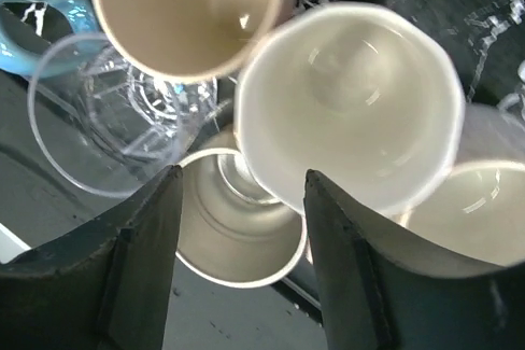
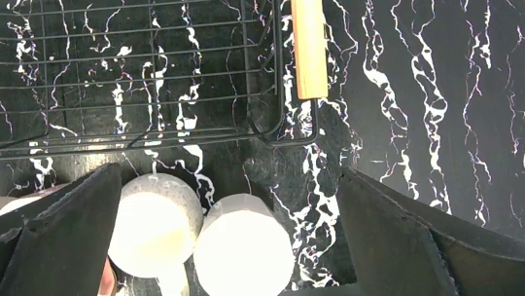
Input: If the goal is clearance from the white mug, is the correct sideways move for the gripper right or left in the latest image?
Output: right
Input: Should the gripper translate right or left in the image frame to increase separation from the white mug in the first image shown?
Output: left
